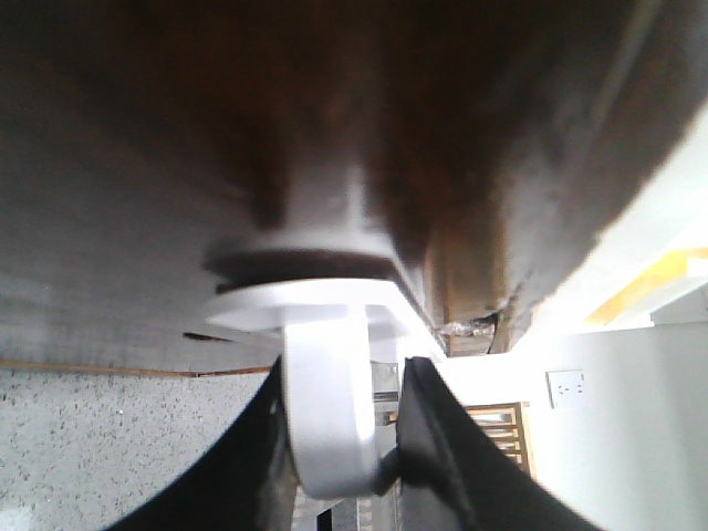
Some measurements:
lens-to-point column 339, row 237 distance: 7.1 cm
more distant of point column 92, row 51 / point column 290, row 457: point column 290, row 457
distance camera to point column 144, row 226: 6.3 cm
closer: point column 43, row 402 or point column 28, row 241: point column 28, row 241
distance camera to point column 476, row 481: 7.8 cm
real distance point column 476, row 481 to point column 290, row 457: 3.2 cm
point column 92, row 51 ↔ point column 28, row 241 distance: 4.2 cm
